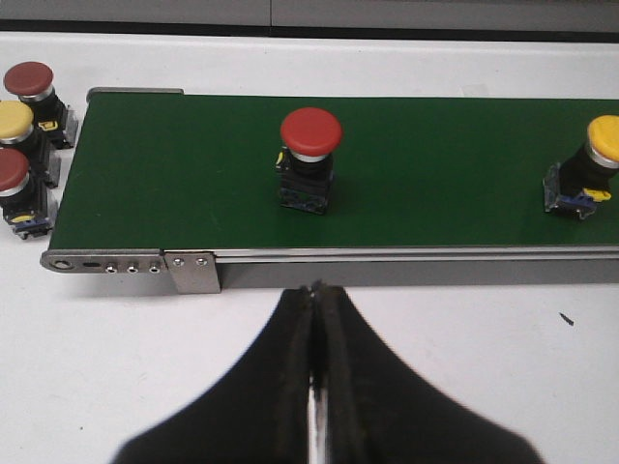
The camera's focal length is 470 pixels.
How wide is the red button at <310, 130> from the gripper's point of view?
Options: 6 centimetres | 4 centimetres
4 centimetres
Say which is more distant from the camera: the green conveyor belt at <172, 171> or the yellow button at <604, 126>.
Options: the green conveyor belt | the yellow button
the green conveyor belt
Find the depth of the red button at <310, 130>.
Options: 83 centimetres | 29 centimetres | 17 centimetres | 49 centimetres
29 centimetres
